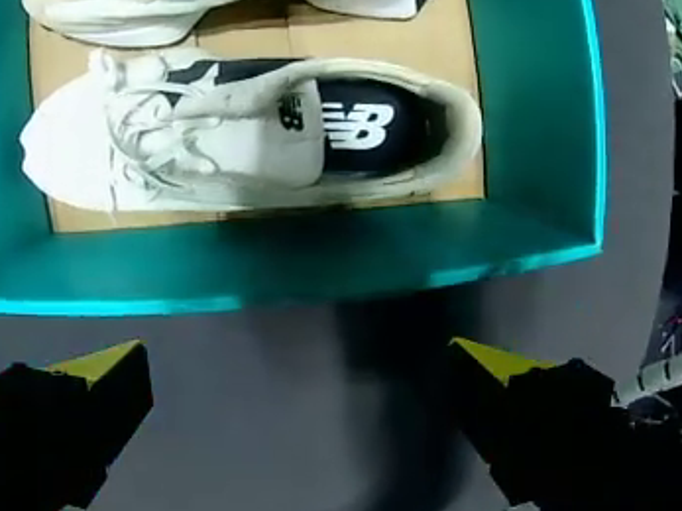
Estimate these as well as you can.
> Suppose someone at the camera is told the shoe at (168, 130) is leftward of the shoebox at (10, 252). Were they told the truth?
No.
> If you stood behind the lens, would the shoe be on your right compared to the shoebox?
Yes.
